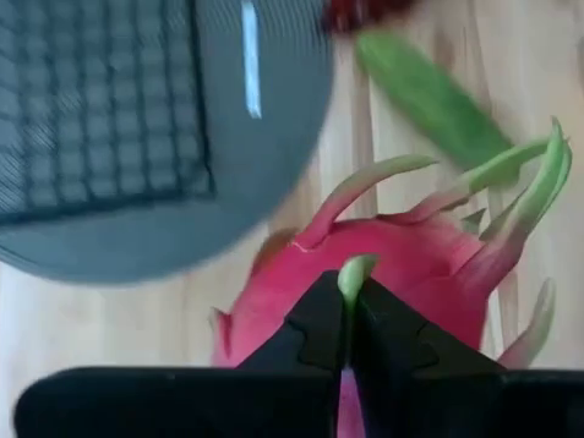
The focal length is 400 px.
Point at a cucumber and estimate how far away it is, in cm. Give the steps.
Pixel: (436, 103)
Opposite edges: (363, 32), (489, 158)
Apparent size = sqrt((489 - 363)^2 + (158 - 32)^2) = 178 px
Actual size: about 14.0 cm
Depth = focal length * actual size / apparent size = 400 * 14.0 / 178 = 31.5 cm
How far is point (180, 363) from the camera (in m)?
0.302
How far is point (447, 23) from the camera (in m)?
0.331
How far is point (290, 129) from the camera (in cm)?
32.3
